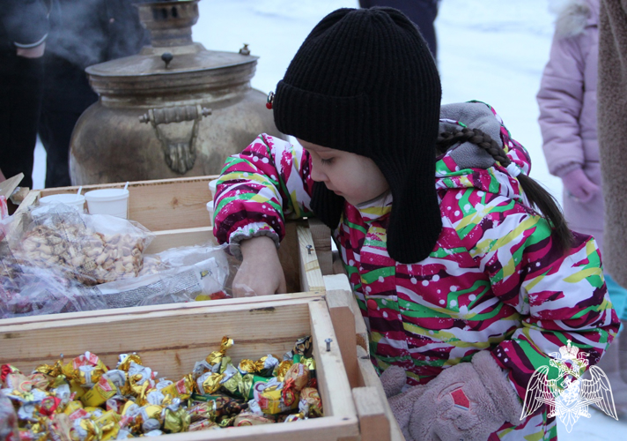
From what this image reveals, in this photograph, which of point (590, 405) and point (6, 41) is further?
point (6, 41)

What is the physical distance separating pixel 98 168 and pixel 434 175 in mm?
1452

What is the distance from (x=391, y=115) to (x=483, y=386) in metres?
0.48

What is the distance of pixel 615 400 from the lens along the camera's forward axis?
203 centimetres

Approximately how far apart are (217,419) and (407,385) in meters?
0.46

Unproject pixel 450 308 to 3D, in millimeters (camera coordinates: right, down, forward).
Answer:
(247, 158, 1021)

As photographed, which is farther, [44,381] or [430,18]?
[430,18]

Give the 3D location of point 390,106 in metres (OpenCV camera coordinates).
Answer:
(0.12, -0.18, 0.88)

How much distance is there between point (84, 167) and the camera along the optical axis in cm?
209

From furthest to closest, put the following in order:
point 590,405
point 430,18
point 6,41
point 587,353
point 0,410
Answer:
point 430,18
point 6,41
point 590,405
point 587,353
point 0,410

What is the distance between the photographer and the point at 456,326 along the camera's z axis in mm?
1047

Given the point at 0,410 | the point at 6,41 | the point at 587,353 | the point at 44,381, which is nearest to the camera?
the point at 0,410

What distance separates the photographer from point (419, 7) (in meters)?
3.08

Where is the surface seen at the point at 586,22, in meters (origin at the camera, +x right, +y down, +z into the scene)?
(0.98, -0.71, 2.02)

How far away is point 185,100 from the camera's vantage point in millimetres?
2004

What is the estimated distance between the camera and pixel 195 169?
199 centimetres

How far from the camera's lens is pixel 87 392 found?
32.2 inches

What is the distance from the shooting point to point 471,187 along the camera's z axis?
98cm

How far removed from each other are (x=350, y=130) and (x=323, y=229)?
341mm

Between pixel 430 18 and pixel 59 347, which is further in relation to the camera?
pixel 430 18

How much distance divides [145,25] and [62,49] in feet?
3.85

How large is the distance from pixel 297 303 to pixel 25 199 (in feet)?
2.75

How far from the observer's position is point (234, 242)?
1.15 m
